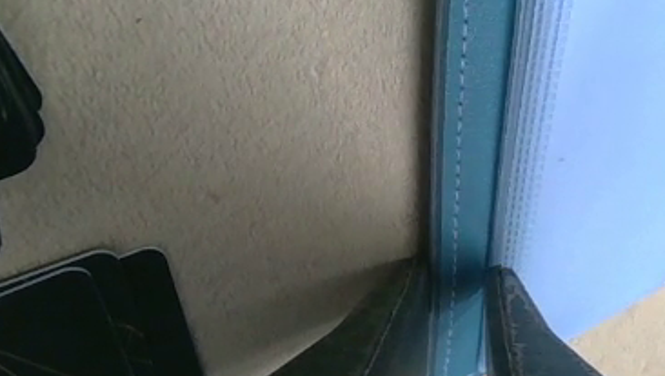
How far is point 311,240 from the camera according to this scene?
13.4 cm

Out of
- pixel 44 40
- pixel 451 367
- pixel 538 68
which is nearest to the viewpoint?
pixel 44 40

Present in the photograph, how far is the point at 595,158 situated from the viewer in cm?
13.9

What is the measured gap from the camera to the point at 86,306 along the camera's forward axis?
0.389ft

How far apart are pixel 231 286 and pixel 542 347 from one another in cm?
5.5

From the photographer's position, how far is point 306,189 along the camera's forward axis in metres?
0.13

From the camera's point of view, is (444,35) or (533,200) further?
(533,200)

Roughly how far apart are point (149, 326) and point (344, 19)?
0.06 metres

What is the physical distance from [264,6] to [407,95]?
31 millimetres

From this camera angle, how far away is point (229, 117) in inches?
4.45

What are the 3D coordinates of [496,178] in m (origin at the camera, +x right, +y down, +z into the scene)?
(0.029, -0.002, 0.136)

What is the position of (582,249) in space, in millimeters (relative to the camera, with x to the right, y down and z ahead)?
(51, 13, 154)

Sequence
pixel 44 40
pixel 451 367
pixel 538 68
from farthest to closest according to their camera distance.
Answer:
pixel 451 367, pixel 538 68, pixel 44 40

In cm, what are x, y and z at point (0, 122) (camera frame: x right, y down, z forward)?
(-3.5, -0.7, 9.2)

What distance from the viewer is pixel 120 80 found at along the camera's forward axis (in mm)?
103

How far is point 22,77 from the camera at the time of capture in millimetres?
96

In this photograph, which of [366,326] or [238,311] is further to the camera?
[238,311]

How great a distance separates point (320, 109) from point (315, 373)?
0.04 metres

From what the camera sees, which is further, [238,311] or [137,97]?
[238,311]

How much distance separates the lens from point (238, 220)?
124 millimetres

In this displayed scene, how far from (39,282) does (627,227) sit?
0.11m

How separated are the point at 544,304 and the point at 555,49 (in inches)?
2.49

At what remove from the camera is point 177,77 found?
4.17 inches
